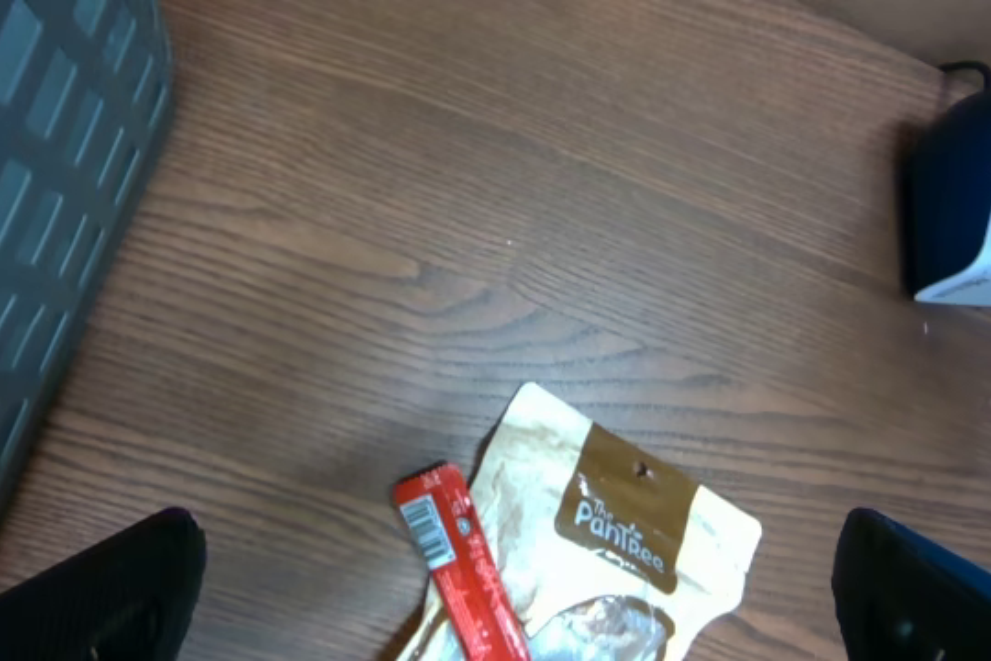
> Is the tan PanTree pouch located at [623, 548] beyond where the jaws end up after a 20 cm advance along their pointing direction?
nope
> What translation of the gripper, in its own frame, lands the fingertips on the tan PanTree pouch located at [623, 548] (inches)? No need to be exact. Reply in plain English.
Measured from the fingertips in the gripper's frame, the tan PanTree pouch located at [623, 548] lies 2 in to the right, 6 in down and 6 in forward.
